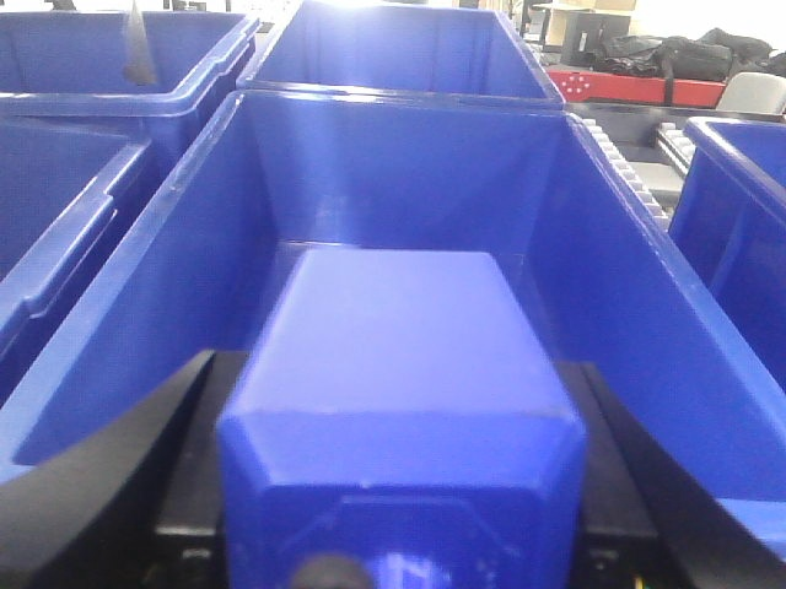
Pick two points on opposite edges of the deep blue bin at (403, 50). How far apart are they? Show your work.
Actual size ~ 33.2 cm
Edges: (264, 42), (536, 59)
Size in pixels = sqrt((536 - 264)**2 + (59 - 42)**2) = 273 px
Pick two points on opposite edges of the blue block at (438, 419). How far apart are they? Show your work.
Actual size ~ 4.1 cm
Edges: (220, 419), (579, 419)
Size in pixels = 579 - 220 = 359 px
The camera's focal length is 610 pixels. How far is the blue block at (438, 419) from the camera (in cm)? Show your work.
Distance from the camera = focal length * actual size / size in pixels = 610 * 4.1 / 359 = 7.0 cm
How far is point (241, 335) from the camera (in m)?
0.532
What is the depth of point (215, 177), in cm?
48.4
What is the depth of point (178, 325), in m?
0.407
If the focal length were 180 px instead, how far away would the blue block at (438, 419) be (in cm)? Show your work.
Distance from the camera = focal length * actual size / size in pixels = 180 * 4.1 / 359 = 2.1 cm
